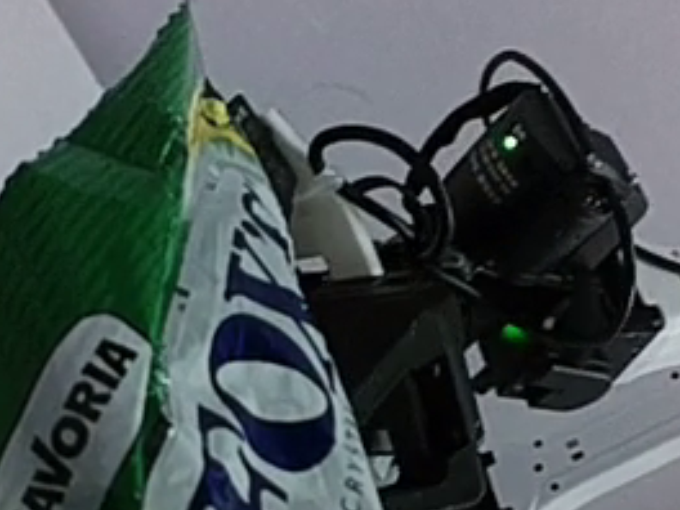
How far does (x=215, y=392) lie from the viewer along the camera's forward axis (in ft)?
0.271

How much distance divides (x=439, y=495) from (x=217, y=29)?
614 mm

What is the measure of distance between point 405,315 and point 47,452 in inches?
7.10

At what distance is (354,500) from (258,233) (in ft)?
0.105

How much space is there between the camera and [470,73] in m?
0.742

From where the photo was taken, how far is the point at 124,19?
794 mm

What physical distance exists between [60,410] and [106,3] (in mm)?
789

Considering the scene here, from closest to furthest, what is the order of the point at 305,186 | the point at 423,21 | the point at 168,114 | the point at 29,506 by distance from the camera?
the point at 29,506, the point at 168,114, the point at 305,186, the point at 423,21

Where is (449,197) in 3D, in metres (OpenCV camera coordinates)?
(0.041, -0.022, 0.331)

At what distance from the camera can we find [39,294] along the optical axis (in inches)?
3.16

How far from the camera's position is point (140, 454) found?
0.071 meters

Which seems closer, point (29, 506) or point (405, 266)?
point (29, 506)

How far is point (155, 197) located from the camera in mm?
84

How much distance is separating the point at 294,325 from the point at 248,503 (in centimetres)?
2.3

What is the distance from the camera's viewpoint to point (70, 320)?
0.078 meters

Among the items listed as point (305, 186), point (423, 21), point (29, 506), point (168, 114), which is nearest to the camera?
point (29, 506)

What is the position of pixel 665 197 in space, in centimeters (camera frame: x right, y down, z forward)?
(28.2, -5.4, 72.8)

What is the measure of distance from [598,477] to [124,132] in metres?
0.532

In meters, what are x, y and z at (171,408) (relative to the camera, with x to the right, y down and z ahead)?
(-0.015, 0.014, 0.077)

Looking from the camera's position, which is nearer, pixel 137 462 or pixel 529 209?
pixel 137 462

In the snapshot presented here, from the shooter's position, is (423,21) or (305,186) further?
(423,21)

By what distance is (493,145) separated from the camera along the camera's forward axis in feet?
1.035

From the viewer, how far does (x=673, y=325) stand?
1.337ft
